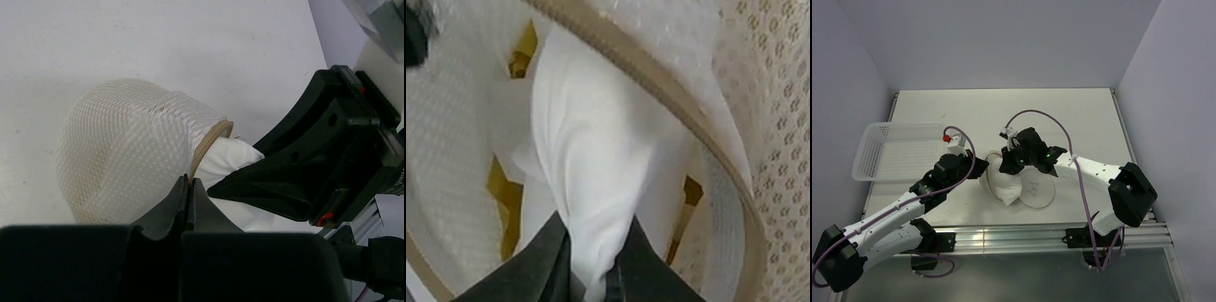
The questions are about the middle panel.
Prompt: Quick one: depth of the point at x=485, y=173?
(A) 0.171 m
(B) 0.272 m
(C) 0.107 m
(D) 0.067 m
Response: (A)

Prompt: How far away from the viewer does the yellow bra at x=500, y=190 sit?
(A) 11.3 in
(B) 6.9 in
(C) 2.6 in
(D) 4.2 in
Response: (B)

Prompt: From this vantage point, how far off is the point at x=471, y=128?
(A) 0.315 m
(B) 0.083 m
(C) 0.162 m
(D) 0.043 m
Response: (C)

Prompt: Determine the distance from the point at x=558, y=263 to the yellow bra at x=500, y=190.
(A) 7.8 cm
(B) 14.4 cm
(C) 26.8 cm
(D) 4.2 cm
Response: (A)

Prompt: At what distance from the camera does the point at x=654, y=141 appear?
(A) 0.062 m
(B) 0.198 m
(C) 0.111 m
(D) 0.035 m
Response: (C)

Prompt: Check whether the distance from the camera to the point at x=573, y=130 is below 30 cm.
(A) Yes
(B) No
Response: (A)

